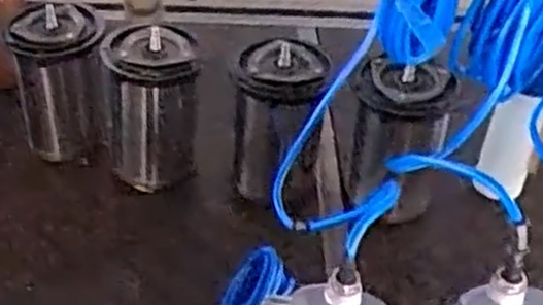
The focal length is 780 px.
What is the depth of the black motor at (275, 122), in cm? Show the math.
Edge pixels: (287, 38), (287, 201)
Physical span ≈ 22.5 cm
Apparent span = 201 - 38 = 163 px
Distance = focal length * physical span / apparent span = 780 * 22.5 / 163 = 107.7 cm
